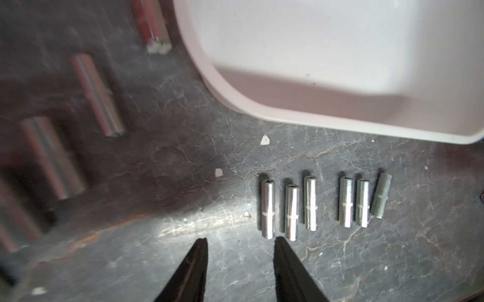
Say whether the shorter socket seen at (291, 188) is less than 0.1 metres from the pincer tips. Yes or no?
Yes.
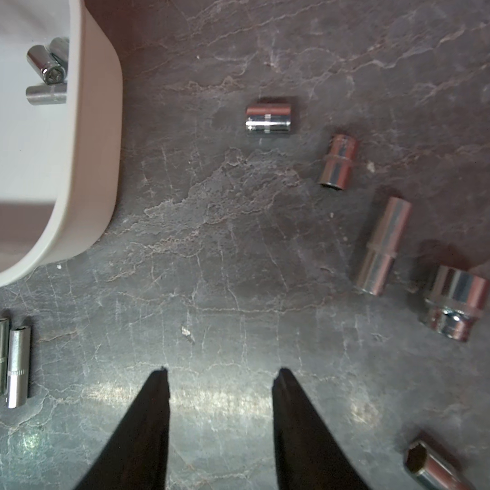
Say whether the thin socket seen at (387, 234) is less than 0.05 metres from the pincer tips. Yes or no?
No.
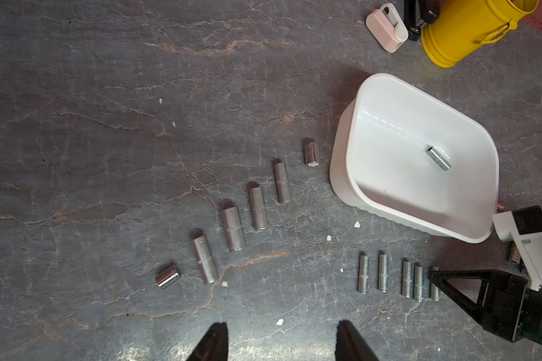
Say whether the shorter socket seen at (280, 167) is less than 0.5 metres from the pincer tips. Yes or no?
Yes.
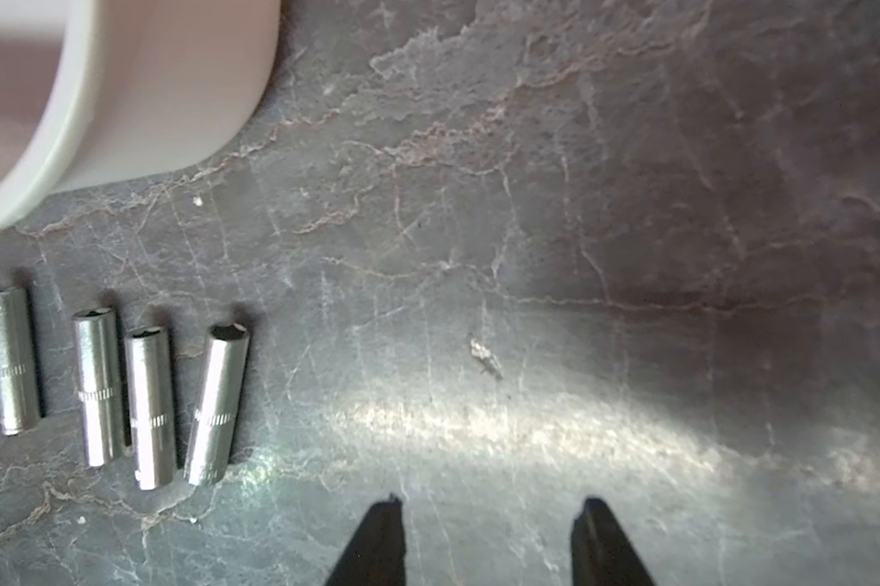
Say whether the upright-lying socket seen at (9, 348) is less than 0.11 metres from the pincer tips. Yes or no?
No.
